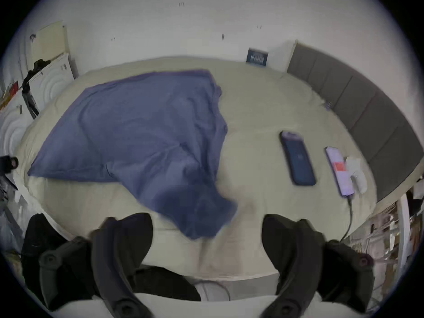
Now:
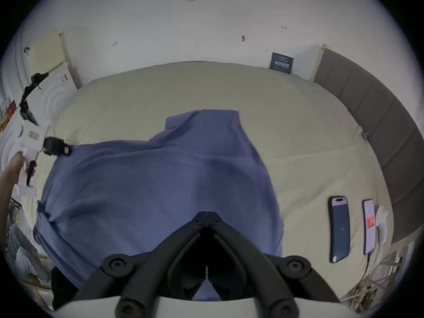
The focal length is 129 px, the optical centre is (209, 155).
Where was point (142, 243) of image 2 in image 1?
[123, 143]
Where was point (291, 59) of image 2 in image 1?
[266, 54]
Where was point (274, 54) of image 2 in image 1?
[250, 50]
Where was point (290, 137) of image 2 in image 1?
[245, 95]
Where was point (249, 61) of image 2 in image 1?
[228, 56]
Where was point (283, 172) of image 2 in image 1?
[234, 111]
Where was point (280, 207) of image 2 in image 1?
[230, 127]
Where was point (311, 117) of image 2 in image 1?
[270, 89]
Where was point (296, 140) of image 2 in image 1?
[250, 97]
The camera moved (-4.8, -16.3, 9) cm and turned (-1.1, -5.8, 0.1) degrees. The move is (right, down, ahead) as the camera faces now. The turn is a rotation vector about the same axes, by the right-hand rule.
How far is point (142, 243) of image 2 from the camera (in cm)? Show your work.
Match in image 1: (123, 143)
Lens distortion: too large to triangulate
Depth by eye: about 15.0 cm
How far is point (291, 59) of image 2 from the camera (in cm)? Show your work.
Match in image 1: (266, 54)
Lens distortion: too large to triangulate
Depth by eye: about 63.9 cm
